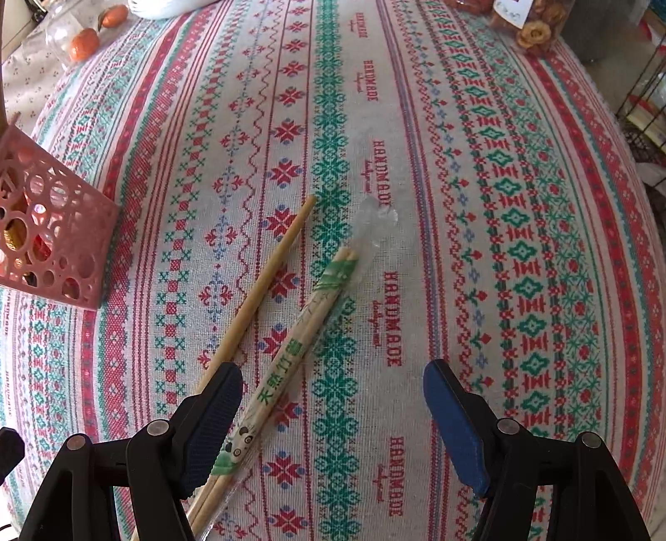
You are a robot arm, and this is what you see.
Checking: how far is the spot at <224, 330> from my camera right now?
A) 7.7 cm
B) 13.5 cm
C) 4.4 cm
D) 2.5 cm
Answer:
B
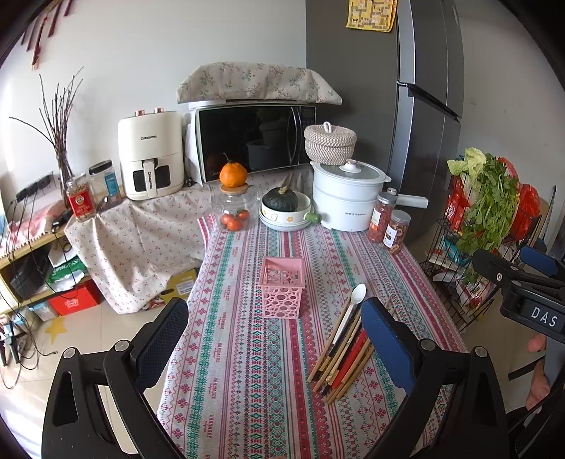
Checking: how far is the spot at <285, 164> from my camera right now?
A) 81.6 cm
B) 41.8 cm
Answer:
A
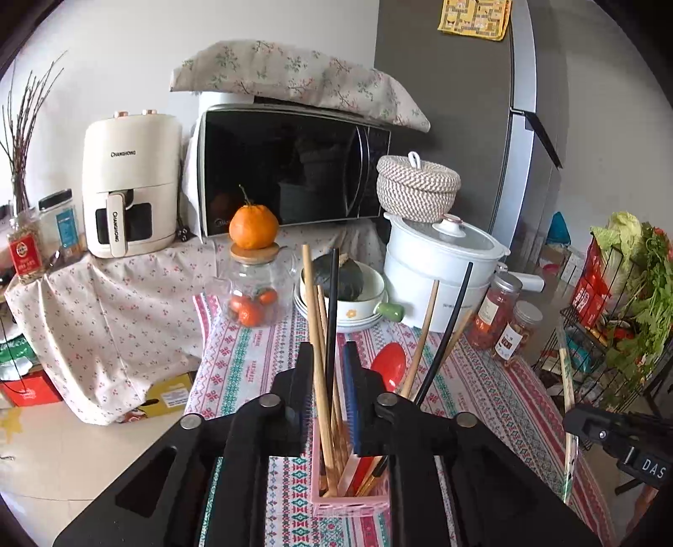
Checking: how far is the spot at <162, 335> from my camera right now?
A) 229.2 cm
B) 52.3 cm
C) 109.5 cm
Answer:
B
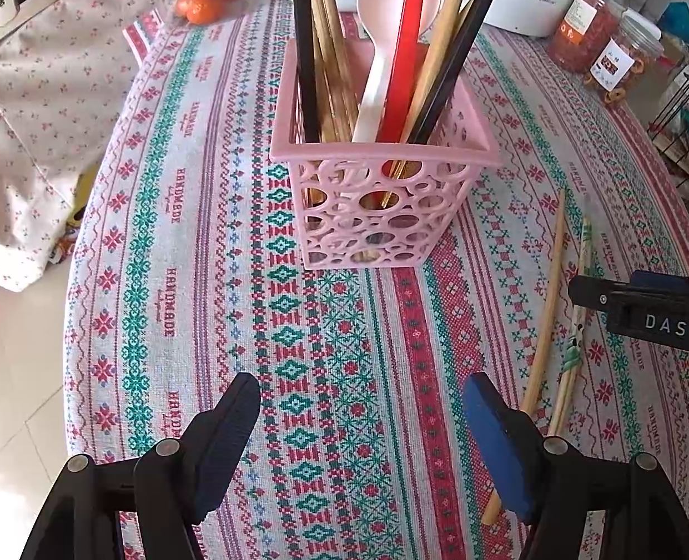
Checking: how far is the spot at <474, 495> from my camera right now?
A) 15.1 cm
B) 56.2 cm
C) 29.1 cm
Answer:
A
